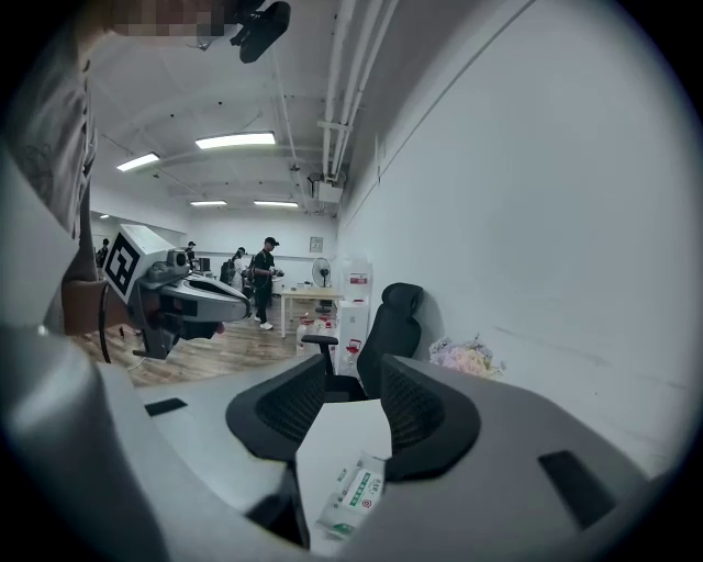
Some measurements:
the depth at the surface at column 209, row 225? -> 4.44 m
What distance separates the surface at column 303, row 227 from the camera? -> 4.86 m
How far away does the surface at column 383, row 270 sit from the point where this was shot? -> 1.37 m
In this photo, does the surface at column 308, row 261 lie less than 2 m from the point the shot was taken from? Answer yes or no. -> no
Less than 2 m from the camera: is that where the surface at column 200, row 265 is? Answer yes or no. -> no
Estimate the distance from the camera to the surface at column 398, row 232. -> 1.13 m
In this picture, how far from the camera is the surface at column 395, row 143? -> 1.12 m
